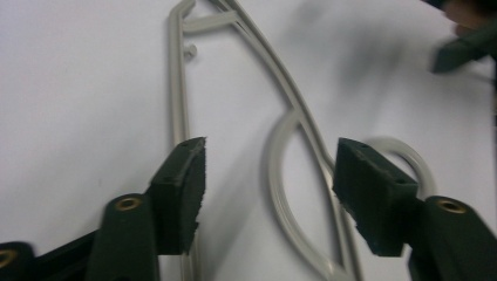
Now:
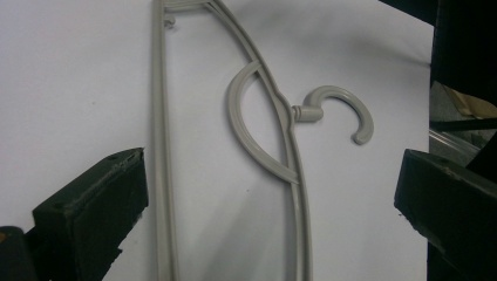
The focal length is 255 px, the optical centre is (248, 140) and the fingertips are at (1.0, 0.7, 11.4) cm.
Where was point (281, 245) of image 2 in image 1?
out of view
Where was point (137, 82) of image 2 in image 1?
[154, 144]
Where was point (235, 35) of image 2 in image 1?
[269, 69]
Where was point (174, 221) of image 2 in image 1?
out of view
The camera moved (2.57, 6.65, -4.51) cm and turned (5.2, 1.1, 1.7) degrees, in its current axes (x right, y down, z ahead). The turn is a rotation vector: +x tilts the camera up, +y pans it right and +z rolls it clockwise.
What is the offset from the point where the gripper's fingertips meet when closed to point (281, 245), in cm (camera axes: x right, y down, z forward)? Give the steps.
Match in image 1: out of view, so can't triangulate
Estimated depth ≈ 15.8 cm
Right of the camera = (x - centre x) · depth / focal length = (281 - 248) · 15.8 / 255 = 2.0 cm
Down from the camera = (y - centre y) · depth / focal length = (245 - 140) · 15.8 / 255 = 6.5 cm
Offset = (right, down, depth) - fingertips = (2.0, 6.5, 15.8) - (1.0, 0.7, 11.4) = (1.0, 5.8, 4.4) cm
Between the fingers? no
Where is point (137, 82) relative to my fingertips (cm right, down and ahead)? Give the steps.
Match in image 1: (154, 144)
Lens distortion: small
Corrected for the turn = (154, 144) rotated by (-5.2, -1.1, -1.7) degrees = (148, 170)
Shift in y = 170 - 82 = 88 px
Pixels from centre = 170 - 140 = 30 px
Depth = (focal length · move down - pixels from centre · move ahead) / shift = (255 · 6.65 - 30 · (-4.51)) / 88 = (1695.75 - (-135.3)) / 88 = 1831.05 / 88 = 20.8 cm
Right of the camera = (x - centre x) · depth / focal length = (137 - 248) · 20.8 / 255 = -9.1 cm
Down from the camera = (y - centre y) · depth / focal length = (82 - 140) · 20.8 / 255 = -4.7 cm
Offset = (right, down, depth) - fingertips = (-9.1, -4.7, 20.8) - (1.0, 0.7, 11.4) = (-10.1, -5.4, 9.4) cm
Between the fingers? no
